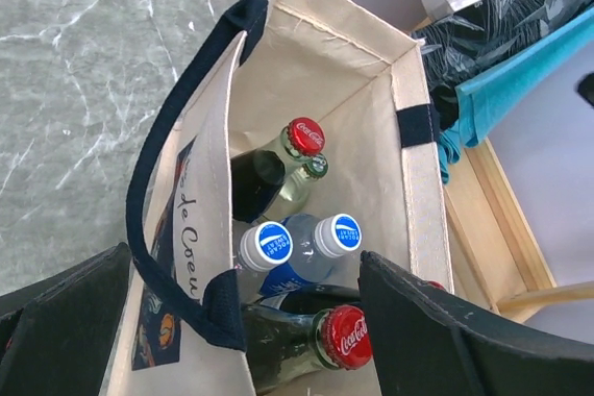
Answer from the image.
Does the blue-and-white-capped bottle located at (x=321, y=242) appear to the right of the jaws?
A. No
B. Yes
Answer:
B.
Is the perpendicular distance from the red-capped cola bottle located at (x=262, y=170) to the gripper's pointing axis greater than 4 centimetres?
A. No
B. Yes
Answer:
B.
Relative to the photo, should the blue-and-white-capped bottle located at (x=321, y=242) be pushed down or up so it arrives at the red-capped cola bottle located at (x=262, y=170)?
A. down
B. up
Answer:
B.
